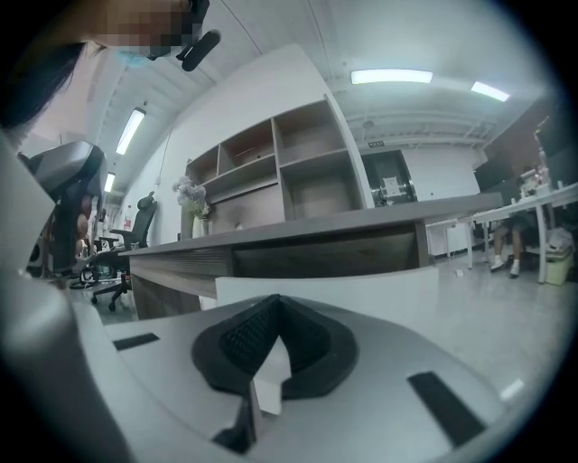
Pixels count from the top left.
> Need to know the nearer one: the point at <172, 205> or the point at <391, 166>. Reply in plain English.
The closer one is the point at <172, 205>.
> I want to know how far the point at <405, 165> is from the camera. Measure in metres. Reply in plain English.
Somewhere near 2.58 m.
> Distance of the point at <182, 168> from the lens, in metres? Reply in plain English.
Looks like 1.02 m.
> what is distance between the point at <186, 156> and the point at <405, 165>
Measure in metres. Reply in plain English.
Close to 4.28 m.
